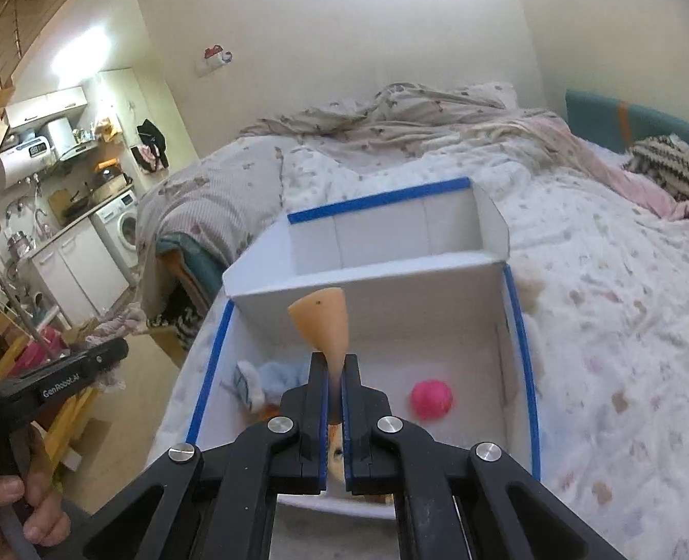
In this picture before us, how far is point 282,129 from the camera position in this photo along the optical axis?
1485 millimetres

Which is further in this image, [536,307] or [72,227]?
[72,227]

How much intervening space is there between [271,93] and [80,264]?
206.5 centimetres

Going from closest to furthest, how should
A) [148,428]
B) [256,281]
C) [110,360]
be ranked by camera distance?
1. [110,360]
2. [256,281]
3. [148,428]

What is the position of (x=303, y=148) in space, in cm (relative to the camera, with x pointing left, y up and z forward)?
(15.6, 50.8, 114.0)

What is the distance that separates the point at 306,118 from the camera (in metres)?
1.46

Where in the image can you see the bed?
(619, 339)

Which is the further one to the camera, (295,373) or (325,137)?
(325,137)

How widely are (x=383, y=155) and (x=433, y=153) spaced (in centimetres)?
29.1

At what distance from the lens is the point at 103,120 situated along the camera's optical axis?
7.055ft

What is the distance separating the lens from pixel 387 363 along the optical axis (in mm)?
399

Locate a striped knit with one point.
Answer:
(686,179)

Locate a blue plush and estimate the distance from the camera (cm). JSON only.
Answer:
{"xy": [267, 377], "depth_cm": 36.7}

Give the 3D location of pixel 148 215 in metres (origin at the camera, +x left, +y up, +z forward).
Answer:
(0.609, 0.204, 0.831)

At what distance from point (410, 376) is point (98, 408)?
178.1 cm

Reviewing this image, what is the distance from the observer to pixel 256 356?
1.413 ft

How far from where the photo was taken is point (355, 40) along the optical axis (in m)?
1.31

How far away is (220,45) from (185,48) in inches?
9.76

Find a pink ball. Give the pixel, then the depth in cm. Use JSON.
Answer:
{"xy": [432, 398], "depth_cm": 31.3}

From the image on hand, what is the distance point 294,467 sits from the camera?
0.207 feet

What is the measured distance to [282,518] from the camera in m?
0.28
